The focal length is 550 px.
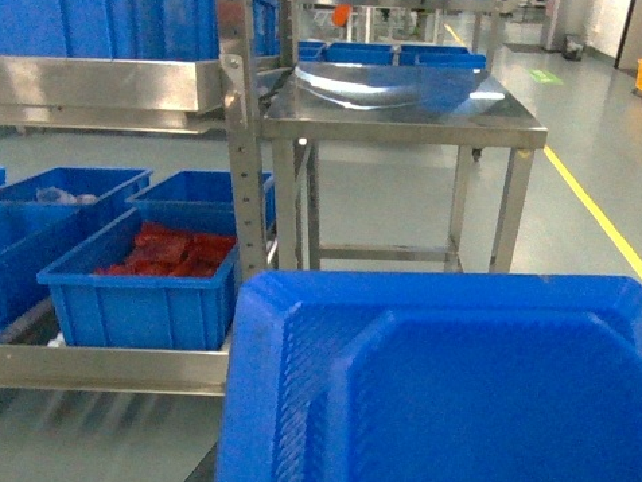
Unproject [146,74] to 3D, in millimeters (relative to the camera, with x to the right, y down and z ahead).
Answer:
(-253, -242, 836)

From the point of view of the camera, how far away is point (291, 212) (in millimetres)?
1151

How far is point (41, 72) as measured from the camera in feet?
2.769

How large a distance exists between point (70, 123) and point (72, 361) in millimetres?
506

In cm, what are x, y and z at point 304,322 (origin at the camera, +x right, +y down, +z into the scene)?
(-0.2, 1.1, 7.4)

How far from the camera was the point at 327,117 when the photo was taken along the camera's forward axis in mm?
1080

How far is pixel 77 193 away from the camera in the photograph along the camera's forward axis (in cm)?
197.9

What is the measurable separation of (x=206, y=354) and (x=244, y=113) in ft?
1.553

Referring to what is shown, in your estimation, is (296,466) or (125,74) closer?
(296,466)

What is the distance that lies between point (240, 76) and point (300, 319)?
0.936 m

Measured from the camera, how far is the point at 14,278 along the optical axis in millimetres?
1237

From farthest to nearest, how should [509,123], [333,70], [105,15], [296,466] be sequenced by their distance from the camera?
[333,70] → [509,123] → [105,15] → [296,466]

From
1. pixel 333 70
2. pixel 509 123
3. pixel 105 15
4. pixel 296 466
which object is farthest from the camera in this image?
pixel 333 70

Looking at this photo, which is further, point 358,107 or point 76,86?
point 358,107

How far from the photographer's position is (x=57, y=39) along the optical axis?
83.8 centimetres

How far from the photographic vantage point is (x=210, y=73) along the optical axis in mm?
905

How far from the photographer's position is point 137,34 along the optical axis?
85.2 centimetres

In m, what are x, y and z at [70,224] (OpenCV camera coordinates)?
(-0.642, -0.041, 1.473)

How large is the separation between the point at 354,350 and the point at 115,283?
108.1 centimetres

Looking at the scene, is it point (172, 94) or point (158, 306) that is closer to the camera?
point (172, 94)

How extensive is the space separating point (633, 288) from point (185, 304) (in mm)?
1067

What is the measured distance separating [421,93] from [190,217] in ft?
2.264

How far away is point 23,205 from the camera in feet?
5.068
